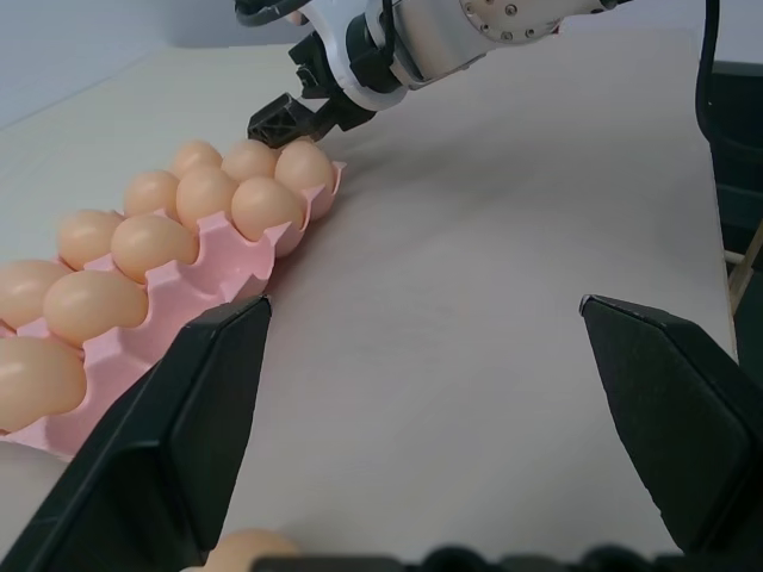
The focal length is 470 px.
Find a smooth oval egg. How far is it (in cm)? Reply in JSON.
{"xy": [147, 241], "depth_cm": 24.5}
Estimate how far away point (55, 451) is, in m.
0.181
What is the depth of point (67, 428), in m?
0.191
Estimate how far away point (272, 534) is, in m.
0.148
